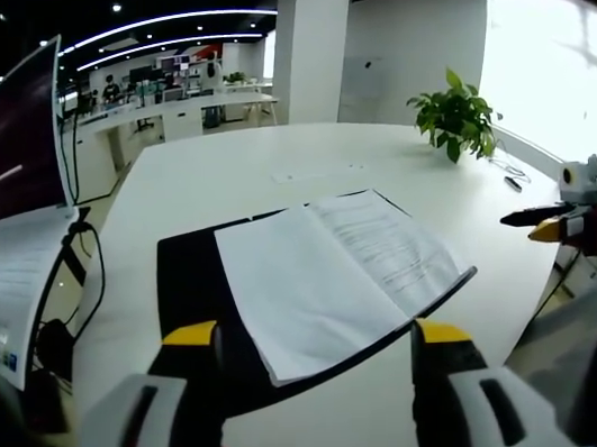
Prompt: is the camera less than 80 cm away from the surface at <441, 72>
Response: no

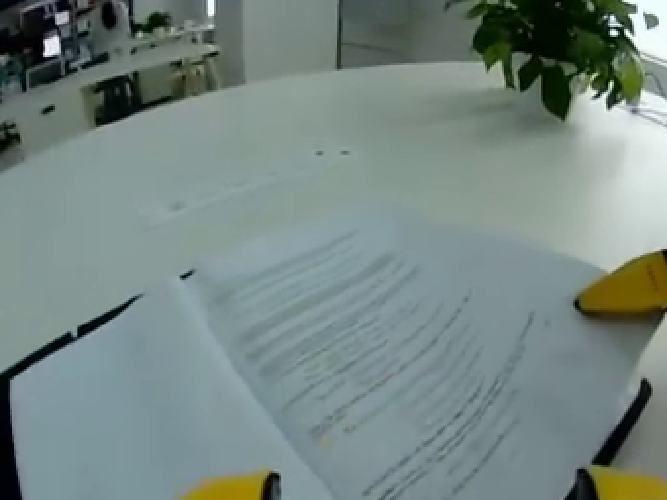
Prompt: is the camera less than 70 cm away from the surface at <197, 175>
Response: yes

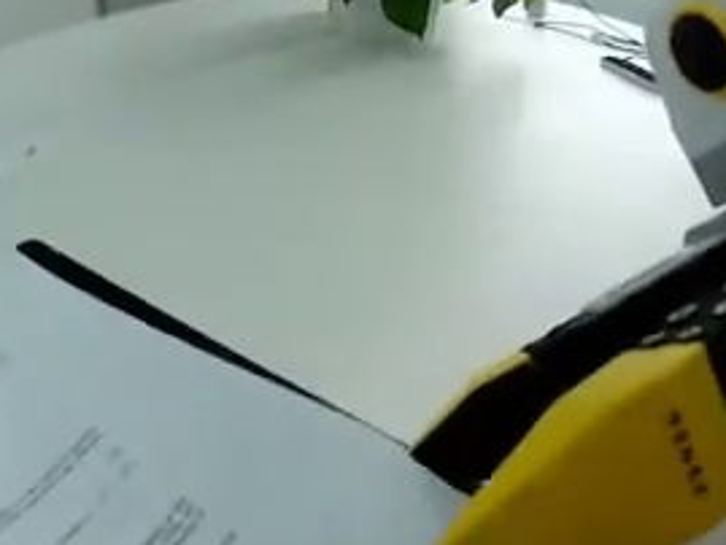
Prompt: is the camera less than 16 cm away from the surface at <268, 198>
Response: no

